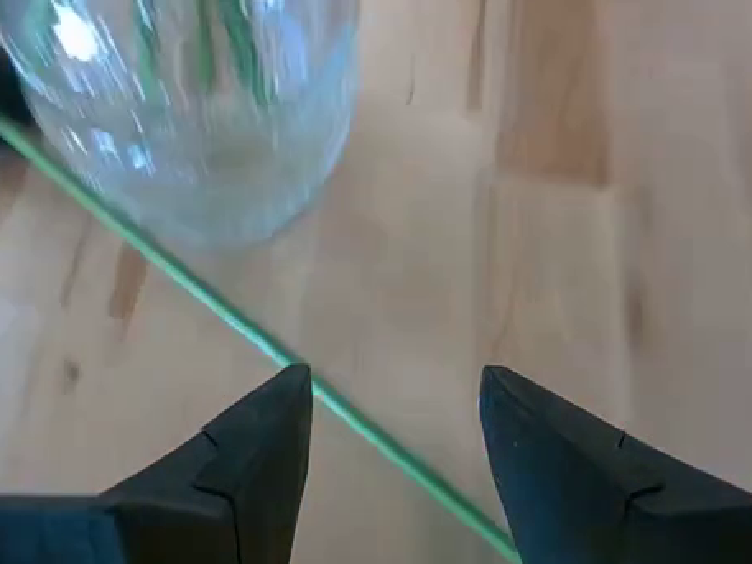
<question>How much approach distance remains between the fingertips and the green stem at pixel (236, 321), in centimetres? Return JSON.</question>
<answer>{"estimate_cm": 3.5}</answer>
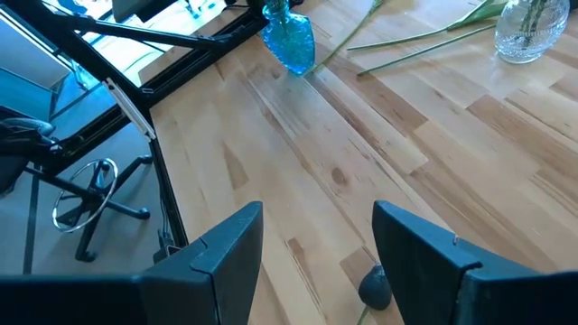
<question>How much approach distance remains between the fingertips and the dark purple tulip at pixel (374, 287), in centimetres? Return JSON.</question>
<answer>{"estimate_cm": 15.3}</answer>
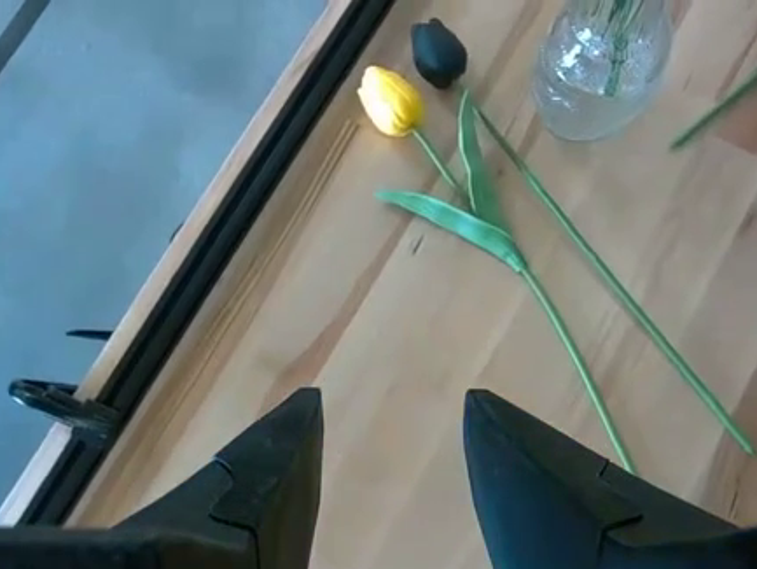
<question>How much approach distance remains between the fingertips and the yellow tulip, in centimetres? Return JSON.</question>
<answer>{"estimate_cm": 29.7}</answer>
